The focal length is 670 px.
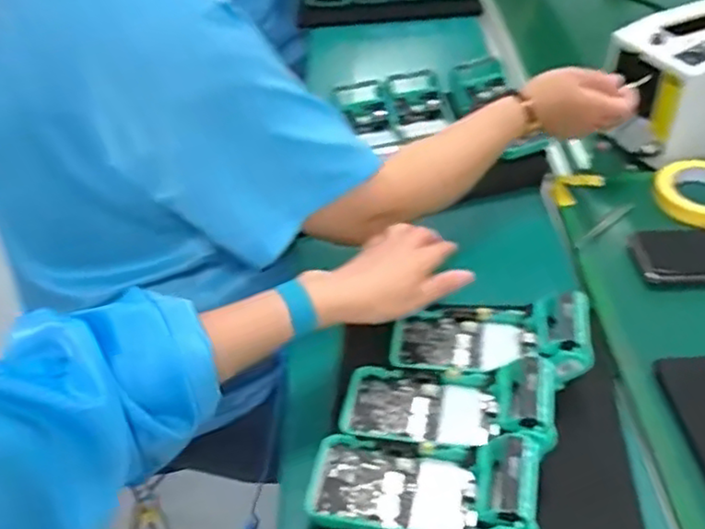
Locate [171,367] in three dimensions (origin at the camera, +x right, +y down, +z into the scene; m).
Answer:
(-0.130, 0.074, 0.480)

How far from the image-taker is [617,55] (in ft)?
2.850

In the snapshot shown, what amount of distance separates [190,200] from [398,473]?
0.995 ft

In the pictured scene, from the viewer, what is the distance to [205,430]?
82.5cm

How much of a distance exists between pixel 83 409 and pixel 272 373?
1.460ft

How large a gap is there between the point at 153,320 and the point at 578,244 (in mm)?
475

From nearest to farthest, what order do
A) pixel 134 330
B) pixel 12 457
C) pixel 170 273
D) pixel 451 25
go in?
pixel 12 457
pixel 134 330
pixel 170 273
pixel 451 25

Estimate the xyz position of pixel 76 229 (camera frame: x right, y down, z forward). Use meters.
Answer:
(-0.276, -0.035, 0.668)

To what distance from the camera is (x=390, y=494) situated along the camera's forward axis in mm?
529

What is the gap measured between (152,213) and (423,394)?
11.89 inches

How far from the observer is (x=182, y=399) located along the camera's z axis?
1.583ft

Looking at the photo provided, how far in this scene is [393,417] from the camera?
1.897 feet

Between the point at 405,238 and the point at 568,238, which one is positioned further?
the point at 568,238

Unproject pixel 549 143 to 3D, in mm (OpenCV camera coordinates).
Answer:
(261, -160, 884)

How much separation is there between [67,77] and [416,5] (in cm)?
83.1

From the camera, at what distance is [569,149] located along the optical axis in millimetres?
915

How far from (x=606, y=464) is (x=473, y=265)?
0.414 m

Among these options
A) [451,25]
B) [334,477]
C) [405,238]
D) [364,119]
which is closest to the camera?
[334,477]

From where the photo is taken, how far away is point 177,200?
61.1 cm

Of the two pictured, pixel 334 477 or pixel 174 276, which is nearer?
pixel 334 477

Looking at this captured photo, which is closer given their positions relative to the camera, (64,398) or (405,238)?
(64,398)

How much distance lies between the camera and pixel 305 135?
61.0 centimetres

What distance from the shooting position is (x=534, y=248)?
91.0cm
